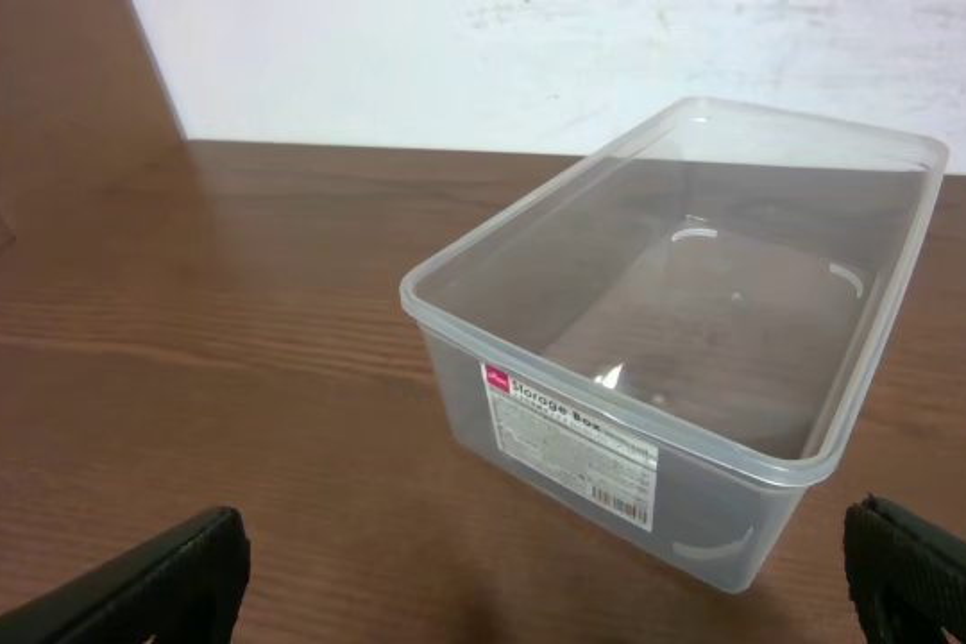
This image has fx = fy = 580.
> After going 26 cm forward, am I still short of the container at (560, 582)?
No.
> To have my jaws aim straight at the container at (560, 582), which way in my camera view: up or down?
Shift down.
